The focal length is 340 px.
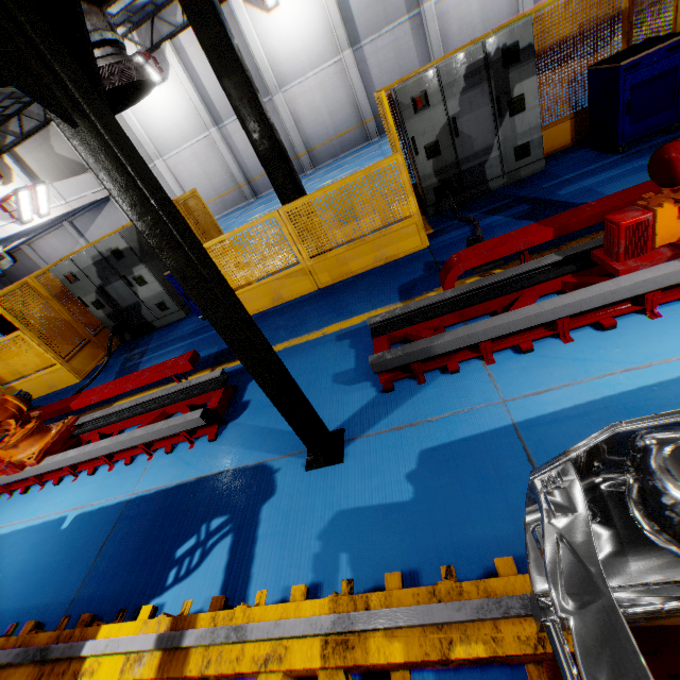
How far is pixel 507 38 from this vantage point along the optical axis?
5039 millimetres

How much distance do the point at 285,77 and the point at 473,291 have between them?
19316mm

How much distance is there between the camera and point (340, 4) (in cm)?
1573

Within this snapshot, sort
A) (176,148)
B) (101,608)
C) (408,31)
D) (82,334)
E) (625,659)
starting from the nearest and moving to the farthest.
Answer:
(625,659) < (101,608) < (82,334) < (408,31) < (176,148)

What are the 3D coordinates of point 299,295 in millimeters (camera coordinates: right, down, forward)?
(-747, -805, 6211)

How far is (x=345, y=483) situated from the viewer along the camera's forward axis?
278 centimetres

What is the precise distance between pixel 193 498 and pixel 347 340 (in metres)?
2.44

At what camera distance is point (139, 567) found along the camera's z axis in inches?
118

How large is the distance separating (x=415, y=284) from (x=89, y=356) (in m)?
7.82

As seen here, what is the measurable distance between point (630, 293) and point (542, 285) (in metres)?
0.76

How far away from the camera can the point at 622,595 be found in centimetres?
115

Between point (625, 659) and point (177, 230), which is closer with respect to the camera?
point (625, 659)

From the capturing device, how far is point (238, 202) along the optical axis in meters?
21.0

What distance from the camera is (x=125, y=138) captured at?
1.77 meters

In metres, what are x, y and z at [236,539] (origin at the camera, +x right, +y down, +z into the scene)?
(-0.85, 1.64, 2.80)

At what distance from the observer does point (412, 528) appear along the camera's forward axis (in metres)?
2.30

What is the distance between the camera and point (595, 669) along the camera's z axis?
90 cm

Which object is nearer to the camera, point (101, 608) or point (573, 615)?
point (573, 615)

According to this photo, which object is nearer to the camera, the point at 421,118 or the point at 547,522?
the point at 547,522

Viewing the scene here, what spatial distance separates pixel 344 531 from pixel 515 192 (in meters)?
5.92

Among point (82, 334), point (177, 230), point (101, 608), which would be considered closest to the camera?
point (177, 230)

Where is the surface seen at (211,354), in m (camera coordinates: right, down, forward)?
(-2.20, 0.25, 5.84)

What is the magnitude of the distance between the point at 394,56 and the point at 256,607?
2162cm
